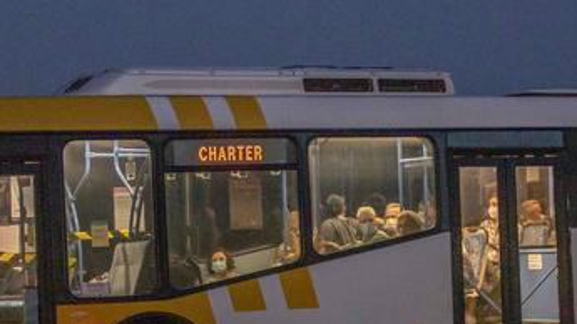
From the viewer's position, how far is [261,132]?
13.6 metres

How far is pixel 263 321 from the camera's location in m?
13.3

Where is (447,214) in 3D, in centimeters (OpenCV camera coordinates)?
(145, 48, 1419)

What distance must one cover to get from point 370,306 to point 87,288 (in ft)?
8.47

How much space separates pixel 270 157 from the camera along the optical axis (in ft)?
44.7

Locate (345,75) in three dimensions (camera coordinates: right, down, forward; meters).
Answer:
(0.52, -0.79, 14.25)

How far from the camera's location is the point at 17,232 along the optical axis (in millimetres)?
12684

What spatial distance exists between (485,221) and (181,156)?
301cm

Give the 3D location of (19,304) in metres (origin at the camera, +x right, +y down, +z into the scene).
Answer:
(-2.17, 1.15, 12.57)

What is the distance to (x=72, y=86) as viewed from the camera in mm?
14132

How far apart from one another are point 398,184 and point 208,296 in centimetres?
213

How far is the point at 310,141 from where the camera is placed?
1380 centimetres

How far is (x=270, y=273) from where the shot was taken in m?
13.4

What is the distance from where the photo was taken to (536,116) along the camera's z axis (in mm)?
14746

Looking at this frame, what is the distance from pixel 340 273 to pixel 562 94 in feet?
10.2

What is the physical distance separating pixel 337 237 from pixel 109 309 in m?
2.20

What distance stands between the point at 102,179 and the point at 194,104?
1.10 metres

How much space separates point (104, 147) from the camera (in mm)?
13044
